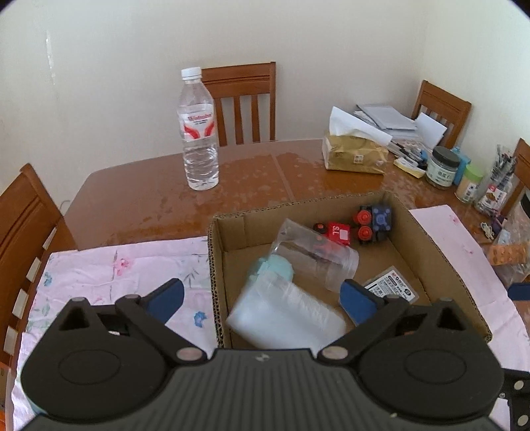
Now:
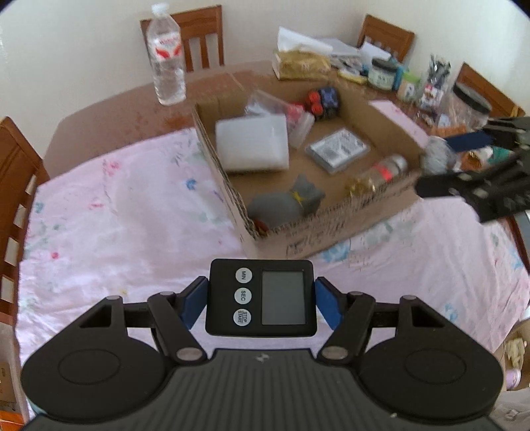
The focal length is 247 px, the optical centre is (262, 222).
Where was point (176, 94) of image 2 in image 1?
[207, 180]
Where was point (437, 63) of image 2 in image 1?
[504, 158]
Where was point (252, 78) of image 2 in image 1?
[297, 166]
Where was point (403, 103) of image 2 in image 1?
[461, 205]
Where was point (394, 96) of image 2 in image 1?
[452, 195]
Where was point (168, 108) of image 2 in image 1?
[197, 194]
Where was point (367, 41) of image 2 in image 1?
[422, 112]
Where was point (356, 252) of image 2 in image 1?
out of view
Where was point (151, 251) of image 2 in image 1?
hidden
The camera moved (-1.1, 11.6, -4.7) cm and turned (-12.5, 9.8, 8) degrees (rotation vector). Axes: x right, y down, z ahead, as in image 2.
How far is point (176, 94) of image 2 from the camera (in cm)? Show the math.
In image 1: (207, 180)
Lens distortion: too large to triangulate
Depth ≈ 43.8 cm
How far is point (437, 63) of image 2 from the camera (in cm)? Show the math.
In image 1: (504, 158)
Lens distortion: too large to triangulate
Depth ≈ 38.3 cm
